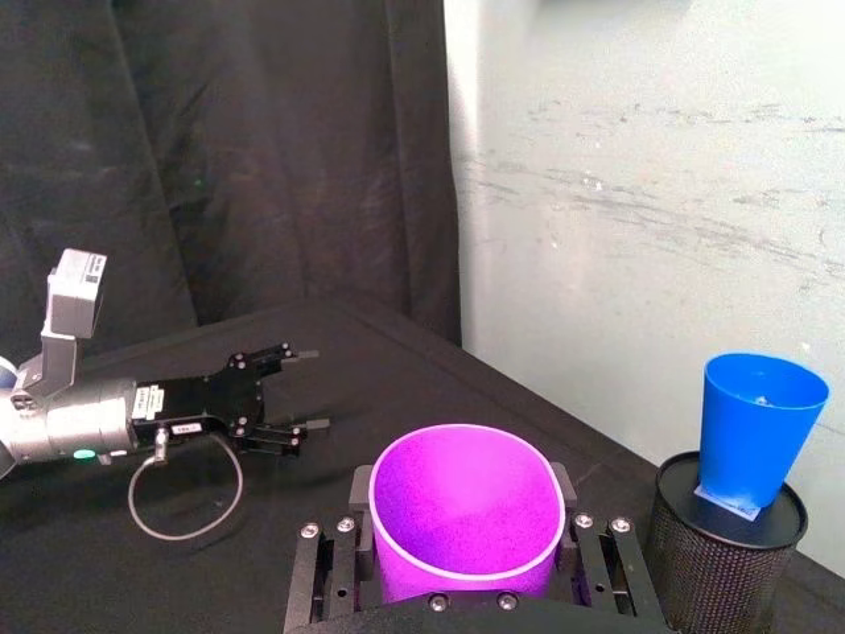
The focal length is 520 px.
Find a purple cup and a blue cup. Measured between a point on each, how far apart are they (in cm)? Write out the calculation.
Purple cup: pixel (468, 511), depth: about 16.8 cm
Blue cup: pixel (753, 441), depth: about 29.1 cm
Difference across the image: about 17.3 cm
Depth difference = 29.1 - 16.8 = 12.3 cm
Straight-line distance = sqrt(difference across the image^2 + depth difference^2) = sqrt(17.3^2 + 12.3^2) = 21.2 cm
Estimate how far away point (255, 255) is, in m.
0.877
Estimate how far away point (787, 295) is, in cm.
59.4
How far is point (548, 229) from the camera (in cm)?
90.1
